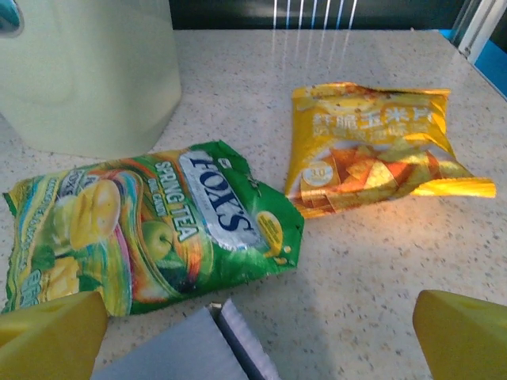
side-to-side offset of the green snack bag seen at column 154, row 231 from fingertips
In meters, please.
left: 0.055 m
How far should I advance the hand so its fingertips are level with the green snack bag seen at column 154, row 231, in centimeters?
7.1 cm
